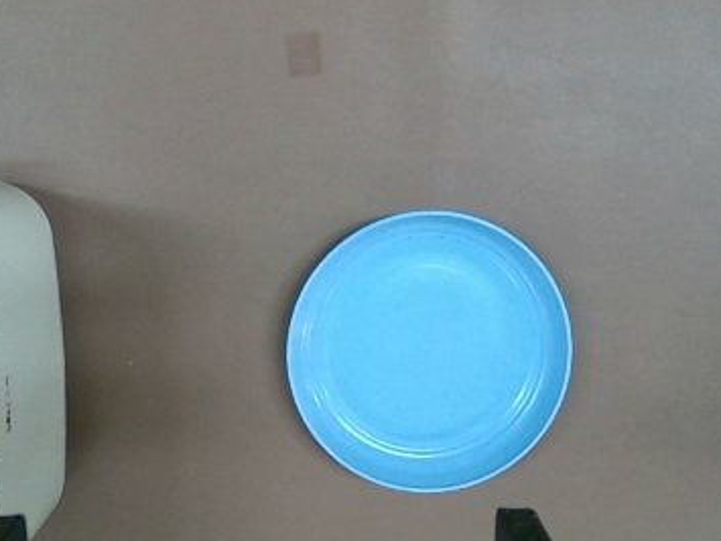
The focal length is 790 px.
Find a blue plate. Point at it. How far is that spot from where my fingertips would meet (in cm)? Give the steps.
Where the fingertips would meet: at (268, 526), depth: about 16.4 cm
Blue plate: at (429, 336), depth: about 56.4 cm
Ahead = object depth - fingertip depth = 56.4 - 16.4 = 40.0 cm
Right of the fingertips: about 9.0 cm
Down from the fingertips: about 1.5 cm
Total distance = sqrt(ahead^2 + right^2 + down^2) = sqrt(40.0^2 + 9.0^2 + 1.5^2) = 41.0 cm
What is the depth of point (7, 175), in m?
0.554
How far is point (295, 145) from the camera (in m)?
0.558
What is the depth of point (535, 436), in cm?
55.6
